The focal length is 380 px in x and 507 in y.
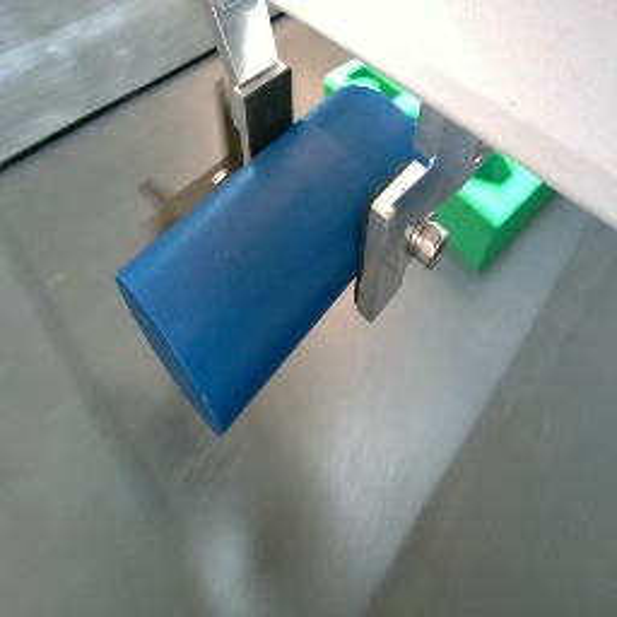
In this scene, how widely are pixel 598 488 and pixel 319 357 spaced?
0.619 feet

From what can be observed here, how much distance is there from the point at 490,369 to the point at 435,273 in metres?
0.085

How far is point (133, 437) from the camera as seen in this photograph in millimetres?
281

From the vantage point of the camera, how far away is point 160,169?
425 millimetres

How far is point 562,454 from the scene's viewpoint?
218 mm

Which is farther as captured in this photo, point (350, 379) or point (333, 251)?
point (350, 379)

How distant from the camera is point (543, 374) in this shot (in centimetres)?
27.3

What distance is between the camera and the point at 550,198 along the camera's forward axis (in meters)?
0.405

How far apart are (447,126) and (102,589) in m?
0.231

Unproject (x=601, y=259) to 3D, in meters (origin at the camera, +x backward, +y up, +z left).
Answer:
(-0.333, 0.033, -0.268)

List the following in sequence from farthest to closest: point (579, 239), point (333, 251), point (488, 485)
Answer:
point (579, 239) > point (488, 485) > point (333, 251)

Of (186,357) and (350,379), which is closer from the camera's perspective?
(186,357)

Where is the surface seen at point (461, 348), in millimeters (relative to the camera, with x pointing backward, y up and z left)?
(-319, -26, -136)

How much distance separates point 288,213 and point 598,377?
243 mm

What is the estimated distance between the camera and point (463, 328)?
1.077 ft

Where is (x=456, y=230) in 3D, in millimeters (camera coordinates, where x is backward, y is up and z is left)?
(-356, 56, -147)

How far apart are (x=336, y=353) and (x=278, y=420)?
0.215 ft

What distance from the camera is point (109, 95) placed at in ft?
1.547

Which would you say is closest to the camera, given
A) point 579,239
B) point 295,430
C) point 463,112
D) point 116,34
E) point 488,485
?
point 463,112

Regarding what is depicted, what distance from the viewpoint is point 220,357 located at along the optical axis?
10.0cm

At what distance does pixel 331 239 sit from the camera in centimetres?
11.4

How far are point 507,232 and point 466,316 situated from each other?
0.077 metres

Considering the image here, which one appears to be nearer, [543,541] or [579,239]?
[543,541]
